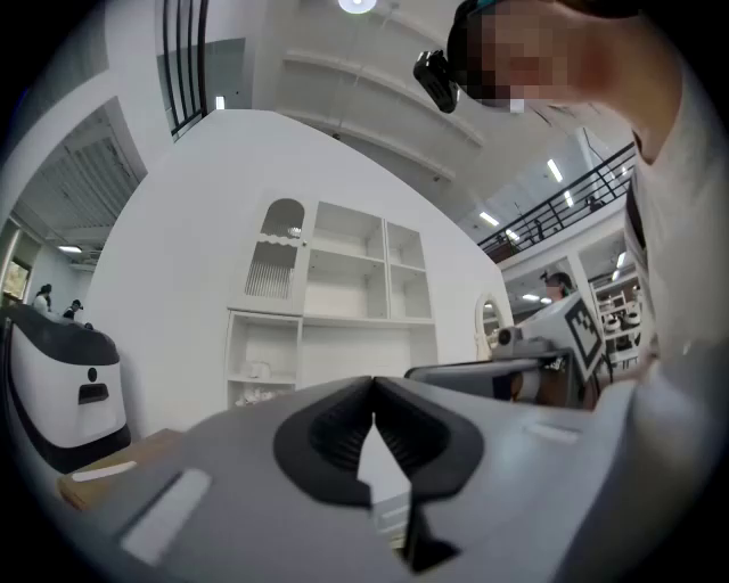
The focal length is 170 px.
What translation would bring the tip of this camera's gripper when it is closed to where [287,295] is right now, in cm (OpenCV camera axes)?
(-32.9, -3.6, 54.9)

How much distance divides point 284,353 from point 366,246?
34.01 inches

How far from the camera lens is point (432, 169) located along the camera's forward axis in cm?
464.4

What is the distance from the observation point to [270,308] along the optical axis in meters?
0.616

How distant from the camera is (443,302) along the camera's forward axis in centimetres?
135.8

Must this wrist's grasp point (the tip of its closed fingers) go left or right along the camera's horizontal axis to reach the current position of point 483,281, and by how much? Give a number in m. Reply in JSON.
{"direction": "right", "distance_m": 1.342}

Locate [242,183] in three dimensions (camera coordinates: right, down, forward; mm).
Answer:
(-897, -774, 955)

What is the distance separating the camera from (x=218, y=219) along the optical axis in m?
0.827

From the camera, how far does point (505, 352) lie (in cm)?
15.7

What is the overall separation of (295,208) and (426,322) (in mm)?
924

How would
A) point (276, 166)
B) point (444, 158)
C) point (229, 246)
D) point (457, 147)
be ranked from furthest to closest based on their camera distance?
point (444, 158) > point (457, 147) > point (276, 166) > point (229, 246)

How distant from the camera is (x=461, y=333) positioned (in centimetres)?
134.9

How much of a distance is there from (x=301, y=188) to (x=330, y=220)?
1.451 ft

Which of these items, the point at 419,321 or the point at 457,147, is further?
the point at 457,147

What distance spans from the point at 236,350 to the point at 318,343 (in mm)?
408

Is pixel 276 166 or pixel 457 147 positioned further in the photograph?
pixel 457 147

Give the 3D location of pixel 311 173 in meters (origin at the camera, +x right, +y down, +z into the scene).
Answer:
(-0.462, -0.985, 1.234)

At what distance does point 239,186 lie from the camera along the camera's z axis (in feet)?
3.094

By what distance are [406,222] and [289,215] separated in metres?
1.062

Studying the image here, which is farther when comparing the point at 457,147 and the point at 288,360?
the point at 457,147

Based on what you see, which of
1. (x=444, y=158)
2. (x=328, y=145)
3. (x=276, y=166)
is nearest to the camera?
(x=276, y=166)

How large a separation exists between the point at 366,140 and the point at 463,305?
5.145m

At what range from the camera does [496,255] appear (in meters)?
4.140

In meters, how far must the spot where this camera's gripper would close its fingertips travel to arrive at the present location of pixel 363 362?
0.914

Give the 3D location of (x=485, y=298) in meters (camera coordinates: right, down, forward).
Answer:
(1.249, 0.080, 1.596)

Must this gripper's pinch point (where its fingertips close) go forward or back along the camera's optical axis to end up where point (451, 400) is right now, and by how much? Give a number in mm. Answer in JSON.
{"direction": "back", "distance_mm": 45}

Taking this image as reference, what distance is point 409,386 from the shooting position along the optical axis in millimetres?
89
